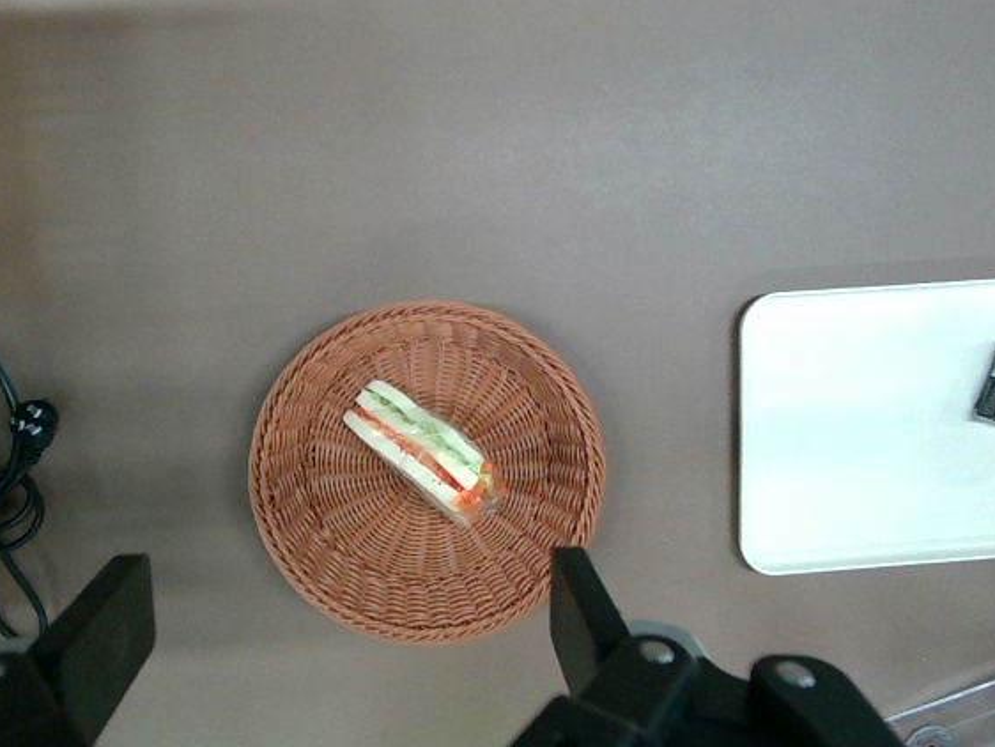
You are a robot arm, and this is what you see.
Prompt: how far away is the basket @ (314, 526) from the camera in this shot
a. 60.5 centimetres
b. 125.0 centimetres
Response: a

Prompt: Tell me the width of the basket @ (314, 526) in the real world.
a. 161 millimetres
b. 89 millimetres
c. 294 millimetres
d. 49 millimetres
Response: c

